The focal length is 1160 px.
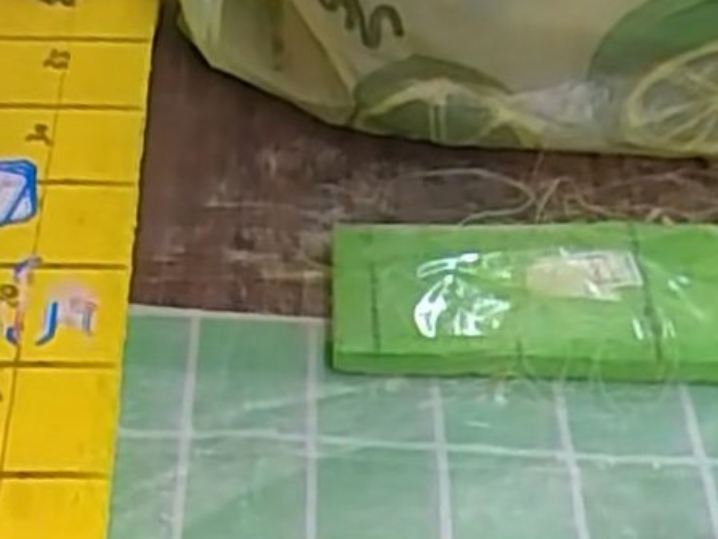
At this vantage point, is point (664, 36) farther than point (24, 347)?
Yes

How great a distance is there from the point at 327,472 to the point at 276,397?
3.1 cm

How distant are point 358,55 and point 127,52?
9.6cm

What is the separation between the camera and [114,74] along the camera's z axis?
437mm

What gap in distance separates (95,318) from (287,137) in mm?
118

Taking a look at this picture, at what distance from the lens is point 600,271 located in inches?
15.39

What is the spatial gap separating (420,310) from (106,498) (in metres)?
0.12

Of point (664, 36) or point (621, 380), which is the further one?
point (664, 36)

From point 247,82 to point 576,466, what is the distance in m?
0.20

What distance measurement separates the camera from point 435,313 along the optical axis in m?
0.37

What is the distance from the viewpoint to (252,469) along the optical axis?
337 mm

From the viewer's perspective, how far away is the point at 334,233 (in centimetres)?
40.2

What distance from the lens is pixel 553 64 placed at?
42.1 centimetres

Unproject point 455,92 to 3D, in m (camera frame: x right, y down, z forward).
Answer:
(0.032, -0.061, 0.417)

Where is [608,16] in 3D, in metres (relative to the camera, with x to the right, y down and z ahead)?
(0.081, -0.083, 0.410)

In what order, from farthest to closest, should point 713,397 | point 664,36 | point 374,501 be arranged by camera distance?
point 664,36, point 713,397, point 374,501

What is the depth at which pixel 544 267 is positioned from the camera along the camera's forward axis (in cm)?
38.8

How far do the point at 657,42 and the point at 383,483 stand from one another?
182 millimetres

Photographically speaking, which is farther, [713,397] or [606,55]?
[606,55]

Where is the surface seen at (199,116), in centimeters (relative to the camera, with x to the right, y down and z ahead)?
(-6.2, -5.9, 44.5)

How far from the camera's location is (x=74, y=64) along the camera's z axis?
0.44 m

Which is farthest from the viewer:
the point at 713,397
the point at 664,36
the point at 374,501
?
the point at 664,36

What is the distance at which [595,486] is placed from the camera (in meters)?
0.35
